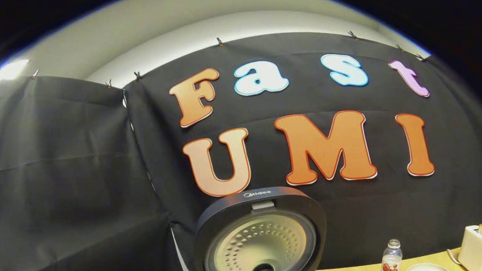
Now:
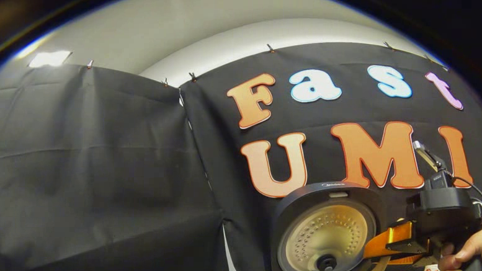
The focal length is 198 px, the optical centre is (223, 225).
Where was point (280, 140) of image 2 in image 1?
[222, 137]
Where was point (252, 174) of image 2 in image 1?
[195, 174]
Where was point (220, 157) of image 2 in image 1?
[163, 157]
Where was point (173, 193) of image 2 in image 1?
[114, 201]
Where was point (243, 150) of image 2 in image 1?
[185, 149]
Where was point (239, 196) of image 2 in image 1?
[185, 196]
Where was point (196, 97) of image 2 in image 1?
[139, 97]
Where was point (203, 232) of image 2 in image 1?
[150, 239]
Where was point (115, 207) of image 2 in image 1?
[57, 223]
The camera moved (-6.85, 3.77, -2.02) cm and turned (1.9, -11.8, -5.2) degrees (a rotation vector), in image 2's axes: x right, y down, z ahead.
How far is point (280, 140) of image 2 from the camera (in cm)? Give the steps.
In image 1: (222, 137)
Lens distortion: too large to triangulate
Depth ≈ 77.1 cm
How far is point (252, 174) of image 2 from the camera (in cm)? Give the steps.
In image 1: (195, 174)
Lens distortion: too large to triangulate
Depth ≈ 92.0 cm
